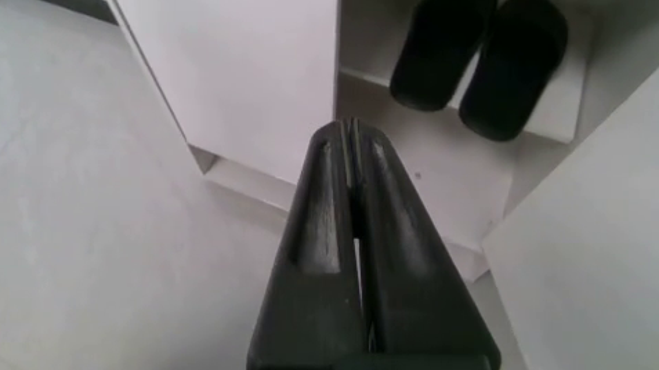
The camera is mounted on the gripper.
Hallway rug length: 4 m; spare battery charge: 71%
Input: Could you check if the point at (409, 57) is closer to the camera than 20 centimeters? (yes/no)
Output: no
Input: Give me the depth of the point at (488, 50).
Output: around 45.4 centimeters
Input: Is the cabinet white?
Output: Yes, the cabinet is white.
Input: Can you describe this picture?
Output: A dark two-fingered gripper points toward an open white cabinet with a pair of dark, rounded objects on a shelf, above a pale floor.
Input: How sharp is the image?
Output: Somewhat blurry and soft.
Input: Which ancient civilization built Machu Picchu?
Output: The Inca.
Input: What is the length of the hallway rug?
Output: The hallway rug is 4 m long.
